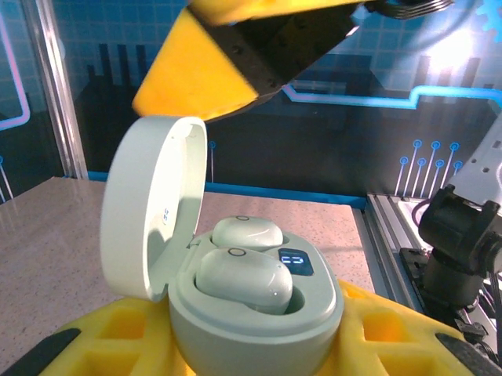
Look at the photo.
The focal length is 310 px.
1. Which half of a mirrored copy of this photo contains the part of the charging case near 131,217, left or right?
Right.
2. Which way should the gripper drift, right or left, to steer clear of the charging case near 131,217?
Right.
